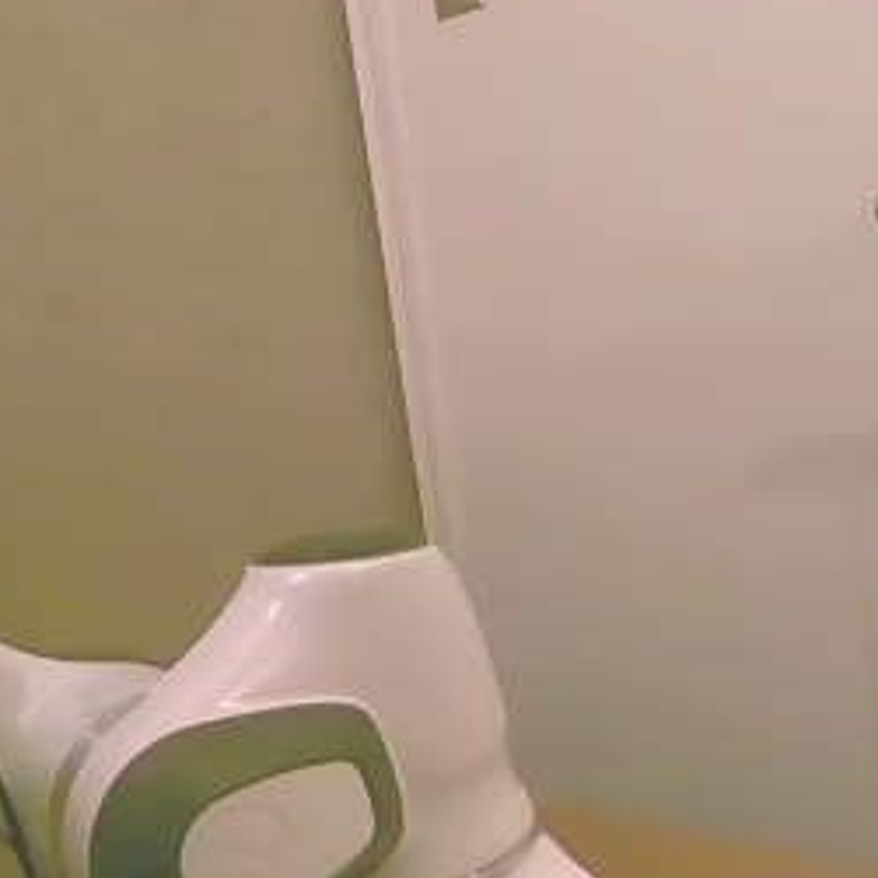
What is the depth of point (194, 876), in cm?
44.8
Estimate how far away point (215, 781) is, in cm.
44.7
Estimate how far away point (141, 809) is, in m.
0.45
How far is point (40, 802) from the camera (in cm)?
50.2
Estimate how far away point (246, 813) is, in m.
0.45
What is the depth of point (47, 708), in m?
0.54
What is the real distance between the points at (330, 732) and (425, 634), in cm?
5.4
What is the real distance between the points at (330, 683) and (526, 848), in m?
0.11
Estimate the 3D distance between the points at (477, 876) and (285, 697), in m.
0.10
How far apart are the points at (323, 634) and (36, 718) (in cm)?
13.2
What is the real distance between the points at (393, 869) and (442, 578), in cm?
11.1
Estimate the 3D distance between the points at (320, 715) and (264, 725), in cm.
2.0
